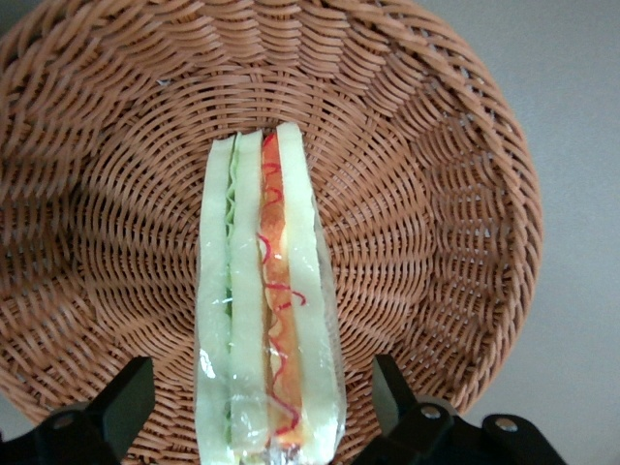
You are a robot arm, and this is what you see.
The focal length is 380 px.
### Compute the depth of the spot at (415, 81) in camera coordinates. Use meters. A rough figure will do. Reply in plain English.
From the lens, the spot at (415, 81) is about 0.17 metres away.

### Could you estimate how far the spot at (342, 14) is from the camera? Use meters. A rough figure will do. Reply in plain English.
From where the picture was taken, the spot at (342, 14) is about 0.15 metres away.

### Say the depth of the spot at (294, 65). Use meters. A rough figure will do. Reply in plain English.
The estimated depth of the spot at (294, 65) from the camera is 0.19 metres.

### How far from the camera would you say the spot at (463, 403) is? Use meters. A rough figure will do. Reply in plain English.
The spot at (463, 403) has a depth from the camera of 0.22 metres.

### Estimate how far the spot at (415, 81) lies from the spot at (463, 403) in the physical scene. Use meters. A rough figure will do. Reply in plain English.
A straight line from the spot at (463, 403) to the spot at (415, 81) would be 0.18 metres long.

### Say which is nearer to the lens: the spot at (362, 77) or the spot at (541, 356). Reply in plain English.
Of the spot at (362, 77) and the spot at (541, 356), the camera is closer to the spot at (362, 77).

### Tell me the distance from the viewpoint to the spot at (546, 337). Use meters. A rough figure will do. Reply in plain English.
Along the camera's viewing axis, the spot at (546, 337) is 0.28 metres out.

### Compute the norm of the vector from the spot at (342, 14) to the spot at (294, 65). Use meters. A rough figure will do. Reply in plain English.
The spot at (342, 14) and the spot at (294, 65) sit about 0.04 metres from each other.

